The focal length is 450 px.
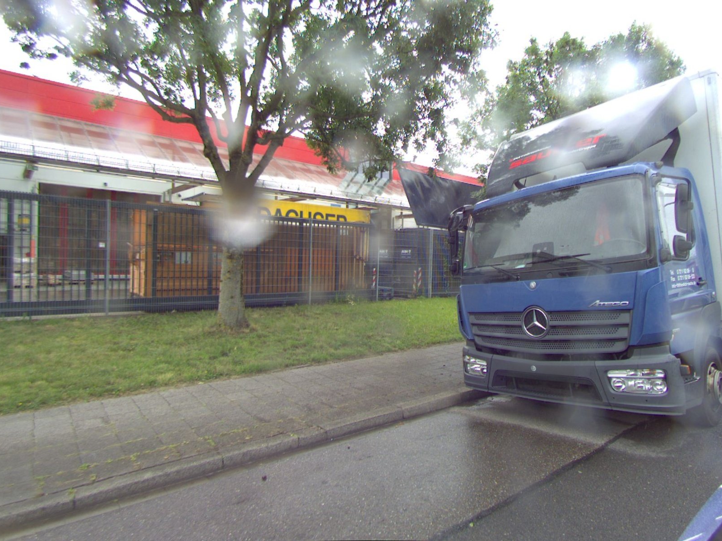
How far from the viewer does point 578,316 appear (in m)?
4.07

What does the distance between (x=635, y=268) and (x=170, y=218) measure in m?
10.4

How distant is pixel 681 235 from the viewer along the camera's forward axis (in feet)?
13.2

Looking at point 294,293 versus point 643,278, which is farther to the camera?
point 294,293

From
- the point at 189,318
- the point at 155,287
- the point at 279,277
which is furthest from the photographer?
the point at 279,277

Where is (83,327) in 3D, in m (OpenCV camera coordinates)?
(-5.09, 1.01, 8.38)

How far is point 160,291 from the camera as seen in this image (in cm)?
1100

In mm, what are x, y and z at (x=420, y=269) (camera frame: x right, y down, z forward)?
(2204, -47, 16492)

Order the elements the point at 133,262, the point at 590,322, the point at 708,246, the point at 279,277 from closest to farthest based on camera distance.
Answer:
the point at 590,322 < the point at 708,246 < the point at 133,262 < the point at 279,277

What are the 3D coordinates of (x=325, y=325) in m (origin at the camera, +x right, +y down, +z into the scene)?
(-0.77, 1.15, 9.74)

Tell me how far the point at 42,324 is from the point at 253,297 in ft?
15.2

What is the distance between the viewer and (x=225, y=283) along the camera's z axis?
8.50m

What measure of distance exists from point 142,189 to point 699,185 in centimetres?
2396

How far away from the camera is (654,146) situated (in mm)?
5199

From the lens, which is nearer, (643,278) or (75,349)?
(643,278)

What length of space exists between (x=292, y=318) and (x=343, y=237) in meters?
4.50

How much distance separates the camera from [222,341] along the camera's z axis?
7.55 meters

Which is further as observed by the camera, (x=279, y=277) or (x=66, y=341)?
(x=279, y=277)

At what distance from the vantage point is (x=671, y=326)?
3651 mm

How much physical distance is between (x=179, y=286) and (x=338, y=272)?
4.64m

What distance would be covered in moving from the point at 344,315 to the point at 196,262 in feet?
13.2

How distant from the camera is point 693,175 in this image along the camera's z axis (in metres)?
4.61

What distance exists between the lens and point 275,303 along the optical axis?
12406 millimetres
